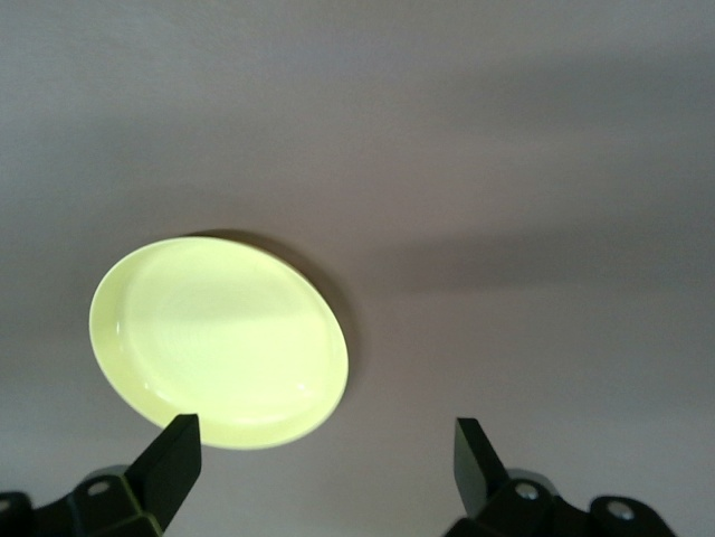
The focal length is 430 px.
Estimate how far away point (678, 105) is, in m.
0.230
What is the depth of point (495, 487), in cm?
11.3
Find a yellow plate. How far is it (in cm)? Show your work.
Location: (207, 327)
Opposite edges: (94, 293), (343, 388)
Size in pixels = sqrt((343 - 94)^2 + (388 - 293)^2) = 267 px
Real size: about 18.5 cm
Distance from the camera = focal length * real size / size in pixels = 430 * 18.5 / 267 = 29.8 cm
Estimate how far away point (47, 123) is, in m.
0.256
